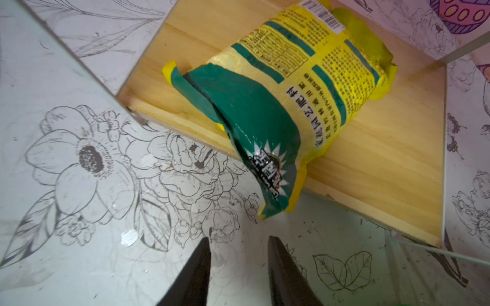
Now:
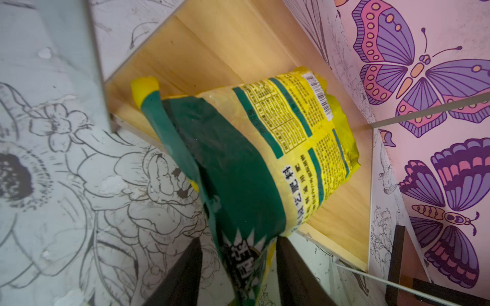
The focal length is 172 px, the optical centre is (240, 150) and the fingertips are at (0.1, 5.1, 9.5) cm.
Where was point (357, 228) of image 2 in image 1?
[416, 191]
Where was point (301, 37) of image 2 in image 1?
out of view
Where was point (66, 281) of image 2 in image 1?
[126, 223]
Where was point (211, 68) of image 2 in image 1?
[201, 54]
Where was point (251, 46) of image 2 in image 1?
[240, 22]
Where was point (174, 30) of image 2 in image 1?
[166, 35]
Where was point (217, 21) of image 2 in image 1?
[204, 13]
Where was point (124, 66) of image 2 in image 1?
[133, 72]
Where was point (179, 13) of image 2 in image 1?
[168, 20]
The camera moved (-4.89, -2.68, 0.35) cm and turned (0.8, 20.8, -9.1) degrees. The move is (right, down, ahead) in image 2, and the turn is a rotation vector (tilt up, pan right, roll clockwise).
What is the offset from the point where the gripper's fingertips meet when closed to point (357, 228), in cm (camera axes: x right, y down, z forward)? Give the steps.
In image 1: (416, 191)
Lens distortion: small
With the camera's turn undone = (416, 191) rotated by (-0.8, -20.8, 9.1) degrees = (314, 201)
Parallax in x = 314 - 357 = -43 px
Pixels from centre = 314 - 240 = 74 px
Depth = (focal length * move right - pixels from centre * move ahead) / parallax = (172 * (-4.89) - 74 * 0.35) / (-43) = (-841.08 - 25.9) / (-43) = -866.98 / (-43) = 20.2 cm
Right of the camera ~ 13.8 cm
Down from the camera ~ 8.6 cm
From the fingertips = (right, down, depth) - fingertips = (13.8, 8.6, 20.2) - (0.1, 5.1, 9.5) = (13.7, 3.5, 10.7) cm
Between the fingers? no
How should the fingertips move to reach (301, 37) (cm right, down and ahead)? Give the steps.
In image 1: out of view, so can't triangulate
Estimated depth ~ 19.9 cm
Right of the camera ~ 7.1 cm
Down from the camera ~ -12.1 cm
From the fingertips = (right, down, depth) - fingertips = (7.1, -12.1, 19.9) - (0.1, 5.1, 9.5) = (7.0, -17.2, 10.4) cm
Between the fingers? no
